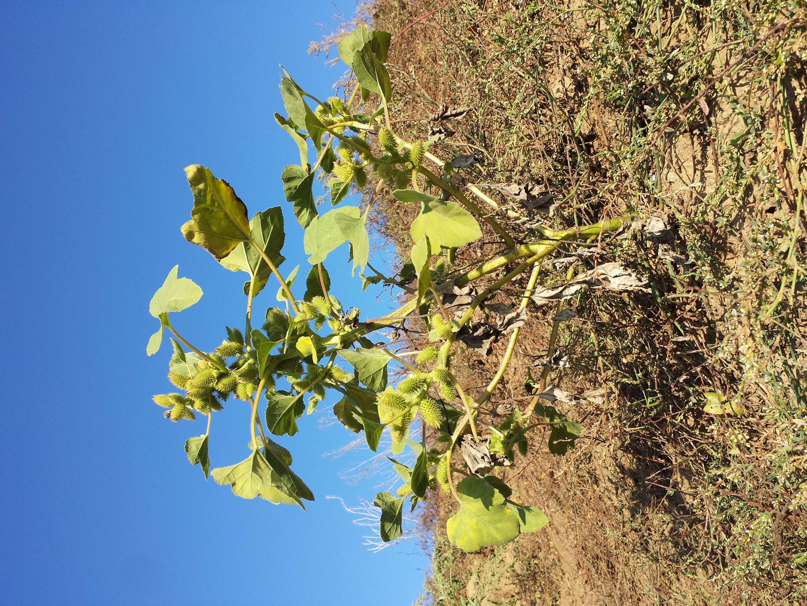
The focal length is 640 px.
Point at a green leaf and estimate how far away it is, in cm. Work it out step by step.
Location: (215, 213)
Edges: (198, 164), (227, 254)
Span in the image = sqrt((227 - 198)^2 + (254 - 164)^2) = 95 px
Physical span ≈ 7.4 cm
Depth = focal length * physical span / span in the image = 640 * 7.4 / 95 = 49.9 cm
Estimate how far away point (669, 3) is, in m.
0.66
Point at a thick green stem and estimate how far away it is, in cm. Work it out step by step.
Location: (468, 205)
Edges: (420, 166), (515, 242)
Span in the image = sqrt((515 - 420)^2 + (242 - 166)^2) = 122 px
Physical span ≈ 10.3 cm
Depth = focal length * physical span / span in the image = 640 * 10.3 / 122 = 54.0 cm
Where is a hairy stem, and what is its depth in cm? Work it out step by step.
Location: (512, 338)
Edges: (479, 405), (539, 264)
Span in the image = sqrt((539 - 479)^2 + (405 - 264)^2) = 153 px
Physical span ≈ 13.5 cm
Depth = focal length * physical span / span in the image = 640 * 13.5 / 153 = 56.5 cm
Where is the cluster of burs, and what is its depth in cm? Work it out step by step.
Location: (245, 368)
Edges: (158, 403), (342, 327)
Span in the image = sqrt((342 - 158)^2 + (403 - 327)^2) = 199 px
Physical span ≈ 15.3 cm
Depth = focal length * physical span / span in the image = 640 * 15.3 / 199 = 49.2 cm
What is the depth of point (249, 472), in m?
0.50
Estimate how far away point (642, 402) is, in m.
0.75
